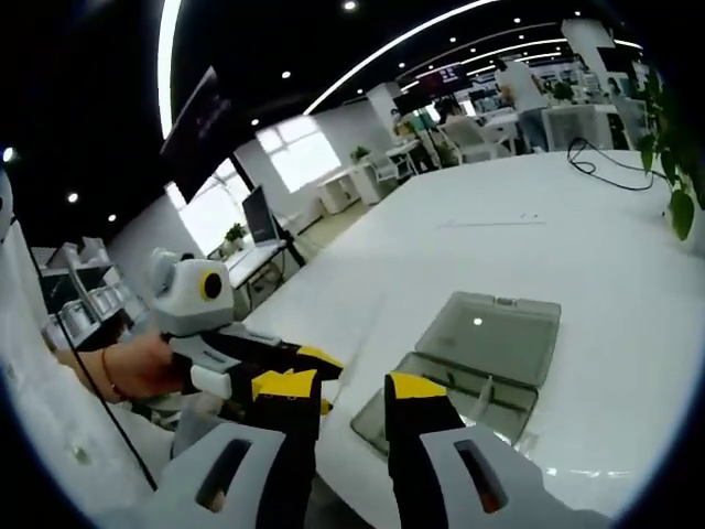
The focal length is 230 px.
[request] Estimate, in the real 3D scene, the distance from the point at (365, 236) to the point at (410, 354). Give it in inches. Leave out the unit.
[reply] 22.9
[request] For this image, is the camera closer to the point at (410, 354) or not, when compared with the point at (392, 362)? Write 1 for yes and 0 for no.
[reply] 1
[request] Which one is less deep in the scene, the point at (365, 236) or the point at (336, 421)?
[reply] point at (336, 421)
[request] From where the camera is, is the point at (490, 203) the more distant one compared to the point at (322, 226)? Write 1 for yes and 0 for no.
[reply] 0
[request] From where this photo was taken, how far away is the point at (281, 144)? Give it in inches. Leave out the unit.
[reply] 180.1
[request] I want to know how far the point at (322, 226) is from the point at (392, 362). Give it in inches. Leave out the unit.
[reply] 180.5
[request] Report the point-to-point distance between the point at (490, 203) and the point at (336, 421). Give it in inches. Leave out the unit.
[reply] 24.5
